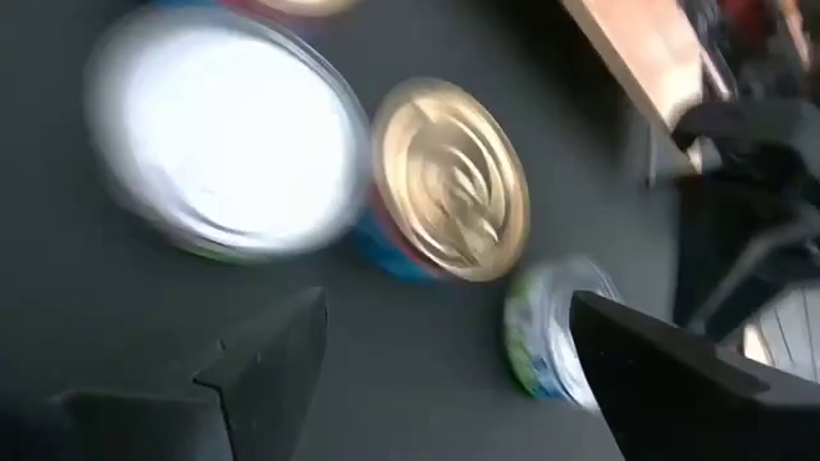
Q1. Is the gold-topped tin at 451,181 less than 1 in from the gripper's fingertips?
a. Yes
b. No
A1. b

